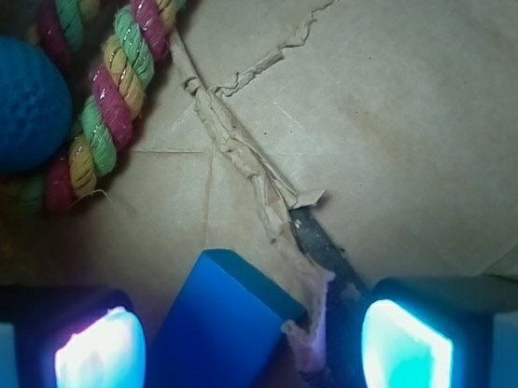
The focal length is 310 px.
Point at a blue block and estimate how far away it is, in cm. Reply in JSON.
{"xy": [219, 336], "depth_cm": 8.8}
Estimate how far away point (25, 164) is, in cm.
9.3
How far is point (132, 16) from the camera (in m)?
0.10
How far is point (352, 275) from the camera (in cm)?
9.3
